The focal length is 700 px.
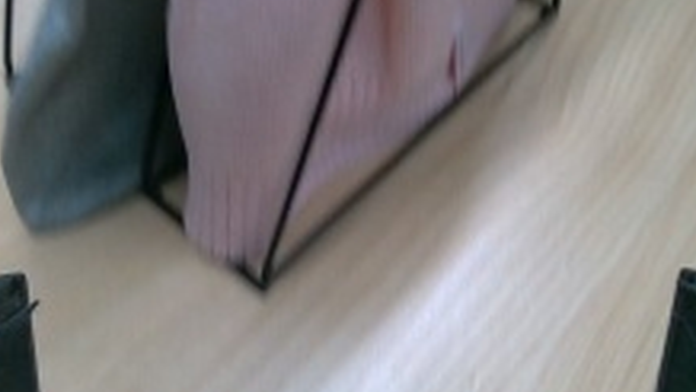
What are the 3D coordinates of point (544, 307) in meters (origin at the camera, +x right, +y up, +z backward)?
(0.066, -0.039, -0.243)

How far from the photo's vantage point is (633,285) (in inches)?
9.81

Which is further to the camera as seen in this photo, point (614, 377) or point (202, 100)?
point (614, 377)

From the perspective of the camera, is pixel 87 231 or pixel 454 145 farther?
pixel 454 145

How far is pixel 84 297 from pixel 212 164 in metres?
0.07

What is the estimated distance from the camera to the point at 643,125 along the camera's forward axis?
293mm

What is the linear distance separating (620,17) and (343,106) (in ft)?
0.53

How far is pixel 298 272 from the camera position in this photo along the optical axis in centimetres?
24.7

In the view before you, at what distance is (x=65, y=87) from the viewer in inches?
8.16

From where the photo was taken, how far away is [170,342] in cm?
22.9

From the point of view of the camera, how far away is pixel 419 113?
11.23 inches

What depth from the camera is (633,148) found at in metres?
0.29

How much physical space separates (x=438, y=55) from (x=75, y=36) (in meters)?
0.13

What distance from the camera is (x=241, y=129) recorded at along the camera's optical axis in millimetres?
200

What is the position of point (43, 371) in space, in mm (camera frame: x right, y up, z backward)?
(-103, -59, -221)

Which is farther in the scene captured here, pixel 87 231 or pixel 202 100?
pixel 87 231

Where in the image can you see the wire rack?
(333, 74)

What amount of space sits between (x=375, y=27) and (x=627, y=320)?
0.422 ft
